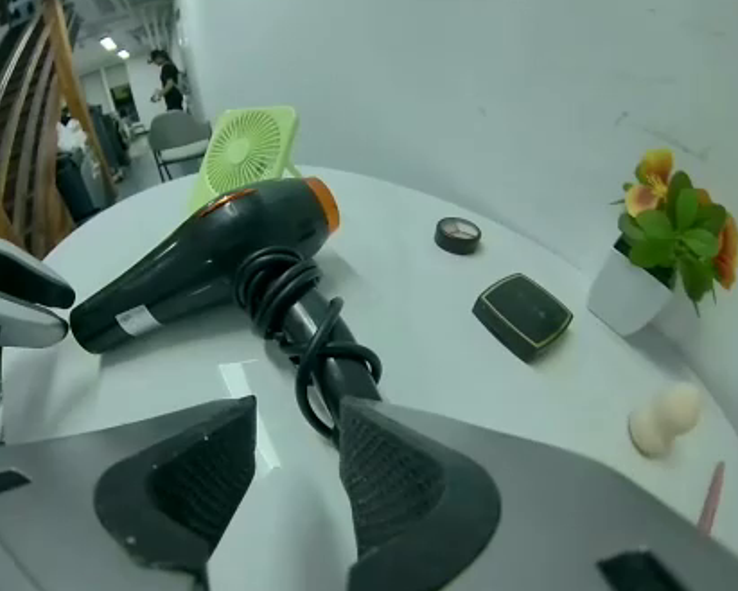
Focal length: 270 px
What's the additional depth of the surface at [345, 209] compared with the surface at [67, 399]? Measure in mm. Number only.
235
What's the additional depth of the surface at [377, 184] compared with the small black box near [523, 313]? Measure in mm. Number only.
214
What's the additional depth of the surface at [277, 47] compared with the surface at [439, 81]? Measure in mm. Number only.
253
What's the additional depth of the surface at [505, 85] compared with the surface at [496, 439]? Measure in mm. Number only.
182
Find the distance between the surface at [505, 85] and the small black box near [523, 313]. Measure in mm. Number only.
255
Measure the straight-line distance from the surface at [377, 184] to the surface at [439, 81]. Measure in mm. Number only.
181
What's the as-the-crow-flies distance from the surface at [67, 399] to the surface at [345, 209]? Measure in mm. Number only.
379
